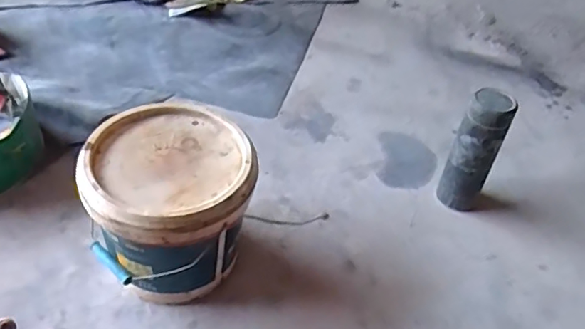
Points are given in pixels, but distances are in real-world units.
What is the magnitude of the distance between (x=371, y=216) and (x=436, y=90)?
39.3 cm

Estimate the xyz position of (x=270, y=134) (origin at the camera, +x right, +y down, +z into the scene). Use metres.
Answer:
(-0.042, -0.055, 1.007)

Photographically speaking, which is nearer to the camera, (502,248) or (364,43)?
(502,248)

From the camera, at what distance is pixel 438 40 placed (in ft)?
4.25

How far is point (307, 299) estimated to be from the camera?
29.95 inches

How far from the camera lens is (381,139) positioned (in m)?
1.01

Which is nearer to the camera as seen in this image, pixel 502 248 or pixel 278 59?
pixel 502 248

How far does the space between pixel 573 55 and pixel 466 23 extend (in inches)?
10.34

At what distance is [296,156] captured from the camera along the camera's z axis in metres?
0.97

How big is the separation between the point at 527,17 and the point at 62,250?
1242 millimetres

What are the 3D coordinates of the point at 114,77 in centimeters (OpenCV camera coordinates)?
(-34.9, -17.1, 105.4)

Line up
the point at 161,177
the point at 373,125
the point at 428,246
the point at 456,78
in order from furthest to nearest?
the point at 456,78
the point at 373,125
the point at 428,246
the point at 161,177

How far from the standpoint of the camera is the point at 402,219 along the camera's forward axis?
34.60 inches

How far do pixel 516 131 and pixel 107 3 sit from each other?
947 mm

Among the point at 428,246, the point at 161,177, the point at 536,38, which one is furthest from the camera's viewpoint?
the point at 536,38

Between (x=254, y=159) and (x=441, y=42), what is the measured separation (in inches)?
30.72

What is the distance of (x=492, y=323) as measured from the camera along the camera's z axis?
764 mm

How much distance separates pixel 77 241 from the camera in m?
0.79

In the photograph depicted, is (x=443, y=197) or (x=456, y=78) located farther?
(x=456, y=78)

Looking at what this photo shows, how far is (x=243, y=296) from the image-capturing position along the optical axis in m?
0.76

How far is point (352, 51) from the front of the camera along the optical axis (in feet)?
4.03

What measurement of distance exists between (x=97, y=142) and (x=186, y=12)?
2.199ft

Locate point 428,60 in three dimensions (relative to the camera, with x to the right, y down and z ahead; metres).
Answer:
(0.306, -0.234, 1.216)
